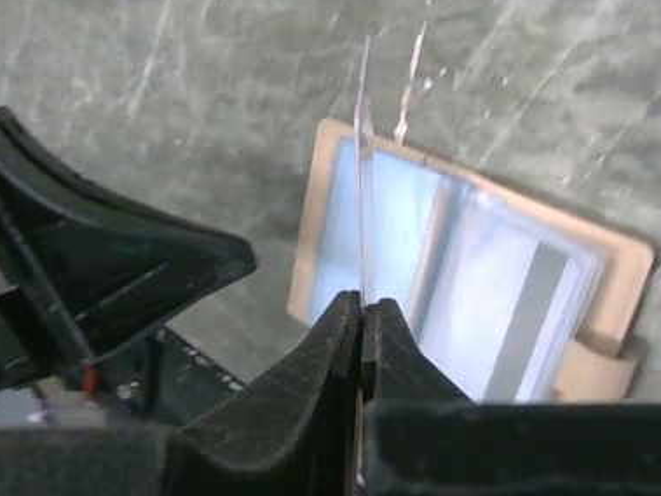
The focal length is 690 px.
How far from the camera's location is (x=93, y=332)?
0.966ft

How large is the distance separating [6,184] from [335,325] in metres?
0.180

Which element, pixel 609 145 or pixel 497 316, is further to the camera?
pixel 497 316

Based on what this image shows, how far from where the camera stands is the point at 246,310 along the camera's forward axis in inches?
15.26

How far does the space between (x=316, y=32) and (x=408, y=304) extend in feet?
0.436

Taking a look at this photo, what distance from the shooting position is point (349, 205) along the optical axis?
31.5 cm

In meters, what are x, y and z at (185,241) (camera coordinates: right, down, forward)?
(-0.061, -0.003, 0.299)

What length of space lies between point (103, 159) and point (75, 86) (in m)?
0.054

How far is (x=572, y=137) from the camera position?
244mm

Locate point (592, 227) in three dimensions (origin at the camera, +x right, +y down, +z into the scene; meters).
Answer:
(0.094, -0.007, 0.239)

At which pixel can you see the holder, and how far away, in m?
(470, 283), 0.272 m

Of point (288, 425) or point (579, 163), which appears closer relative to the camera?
point (288, 425)

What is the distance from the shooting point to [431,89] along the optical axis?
28.2cm

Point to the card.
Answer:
(367, 161)

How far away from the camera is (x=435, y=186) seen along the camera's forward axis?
10.90 inches

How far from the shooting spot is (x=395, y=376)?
9.7cm

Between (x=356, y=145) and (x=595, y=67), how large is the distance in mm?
109

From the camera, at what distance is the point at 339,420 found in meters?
0.087

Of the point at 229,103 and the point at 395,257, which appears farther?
the point at 229,103
